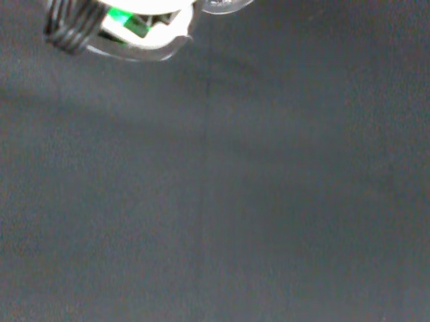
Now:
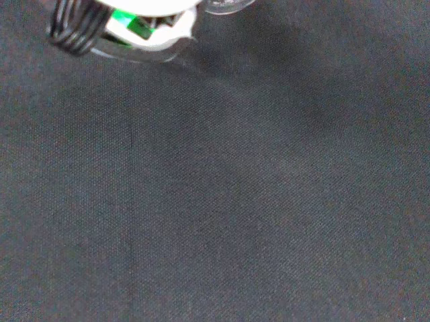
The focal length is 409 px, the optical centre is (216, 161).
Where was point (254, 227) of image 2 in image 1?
[246, 196]
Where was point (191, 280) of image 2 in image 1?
[222, 212]
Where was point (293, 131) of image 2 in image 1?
[266, 160]
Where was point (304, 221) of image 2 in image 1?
[264, 198]
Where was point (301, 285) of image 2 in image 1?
[259, 221]
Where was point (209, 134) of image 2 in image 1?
[234, 155]
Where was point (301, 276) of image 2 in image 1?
[260, 218]
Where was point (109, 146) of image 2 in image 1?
[197, 153]
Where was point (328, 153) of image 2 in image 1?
[278, 172]
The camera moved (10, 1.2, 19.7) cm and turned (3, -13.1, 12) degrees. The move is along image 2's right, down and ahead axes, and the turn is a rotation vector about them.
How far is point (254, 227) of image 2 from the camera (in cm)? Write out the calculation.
Same point in image 1: (246, 196)
Lens distortion: small
With the camera's turn undone = (246, 196) rotated by (-3, 13.1, -12) degrees = (353, 202)
Disparity in x = 353 - 254 = 99 px
Pixels from centre = 353 - 216 = 137 px
Depth = (focal length * move right - pixels from centre * move ahead) / disparity = (409 * 10 - 137 * 19.7) / 99 = (4090 - 2698.9) / 99 = 1391.1 / 99 = 14.1 cm
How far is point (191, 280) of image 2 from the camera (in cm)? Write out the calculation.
Same point in image 1: (222, 212)
Lens distortion: small
With the camera's turn undone = (222, 212) rotated by (-3, 13.1, -12) degrees = (331, 223)
Disparity in x = 331 - 191 = 140 px
Pixels from centre = 331 - 216 = 115 px
Depth = (focal length * move right - pixels from centre * move ahead) / disparity = (409 * 10 - 115 * 19.7) / 140 = (4090 - 2265.5) / 140 = 1824.5 / 140 = 13.0 cm
